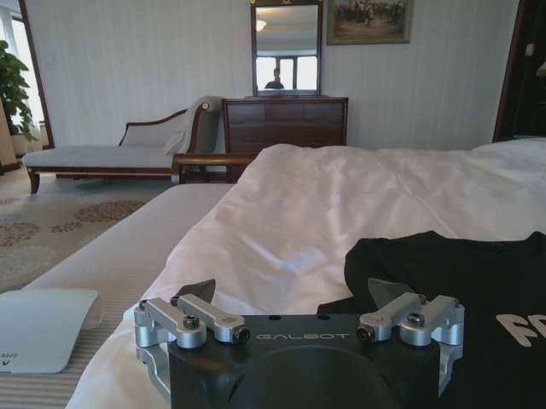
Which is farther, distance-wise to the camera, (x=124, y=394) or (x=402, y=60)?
(x=402, y=60)

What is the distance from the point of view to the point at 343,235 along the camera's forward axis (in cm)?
60.6

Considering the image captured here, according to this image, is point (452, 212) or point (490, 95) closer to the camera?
point (452, 212)

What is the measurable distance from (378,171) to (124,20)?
11.512ft

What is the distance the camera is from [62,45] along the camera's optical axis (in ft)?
11.631

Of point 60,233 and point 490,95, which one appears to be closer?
point 60,233

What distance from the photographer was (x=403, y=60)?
333.7 cm

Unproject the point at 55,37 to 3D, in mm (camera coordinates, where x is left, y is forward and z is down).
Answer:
(2318, 3528, -1818)

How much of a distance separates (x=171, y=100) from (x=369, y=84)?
6.881ft

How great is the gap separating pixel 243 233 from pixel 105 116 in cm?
383.4

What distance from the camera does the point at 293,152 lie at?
155.3 cm

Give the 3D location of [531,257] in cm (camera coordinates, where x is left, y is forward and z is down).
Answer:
(-38.7, 50.2, 7.3)

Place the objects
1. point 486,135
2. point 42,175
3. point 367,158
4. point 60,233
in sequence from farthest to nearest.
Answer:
point 42,175 → point 486,135 → point 60,233 → point 367,158

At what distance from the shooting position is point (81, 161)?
3.120 meters

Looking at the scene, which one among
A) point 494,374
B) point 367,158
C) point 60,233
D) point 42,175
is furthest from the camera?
point 42,175

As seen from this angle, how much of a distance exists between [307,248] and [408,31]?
3.471 meters

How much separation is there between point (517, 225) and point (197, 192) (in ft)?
4.120

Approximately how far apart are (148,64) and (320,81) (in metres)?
1.822

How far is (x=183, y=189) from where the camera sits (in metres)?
1.639

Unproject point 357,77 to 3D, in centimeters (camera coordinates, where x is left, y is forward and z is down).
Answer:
(-85.4, 341.7, -135.2)

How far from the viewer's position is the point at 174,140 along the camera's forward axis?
3.150 metres

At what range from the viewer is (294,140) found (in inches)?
124.90

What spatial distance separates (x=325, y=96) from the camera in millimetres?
3230
